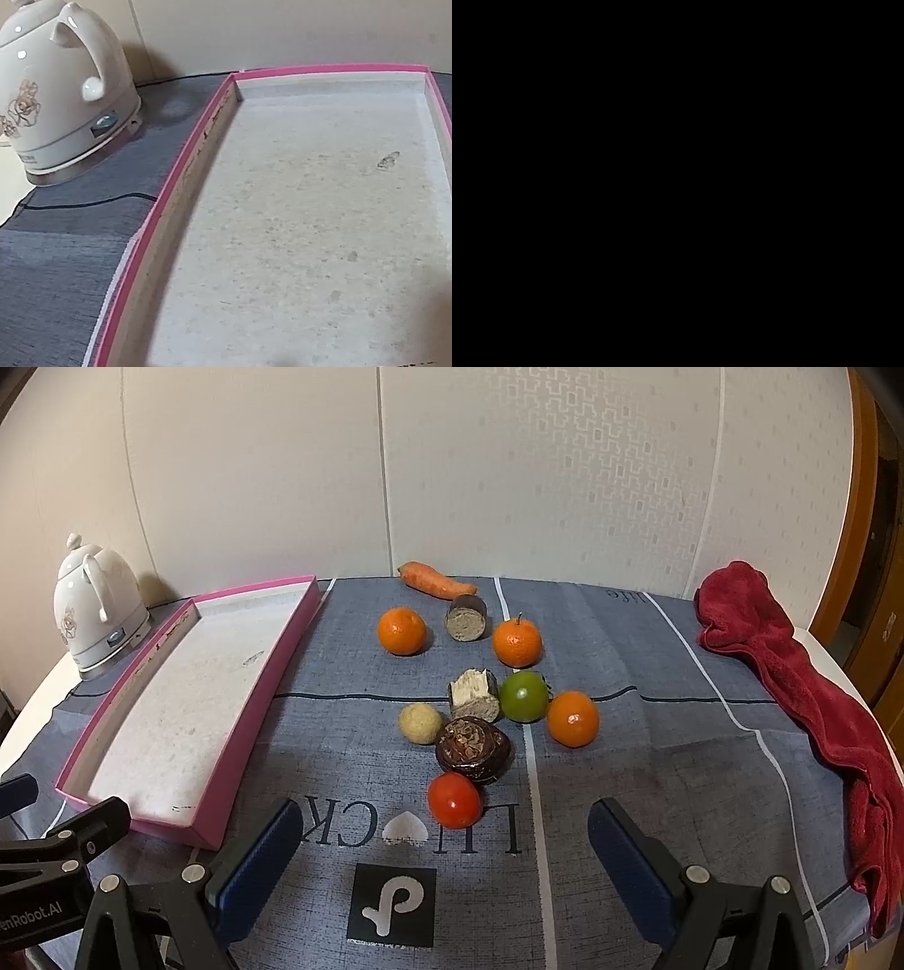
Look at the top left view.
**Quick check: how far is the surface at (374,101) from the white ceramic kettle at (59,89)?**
287 millimeters.

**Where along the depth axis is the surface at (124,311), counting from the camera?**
202 millimeters.

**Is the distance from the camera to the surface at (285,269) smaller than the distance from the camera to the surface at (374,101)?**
Yes.

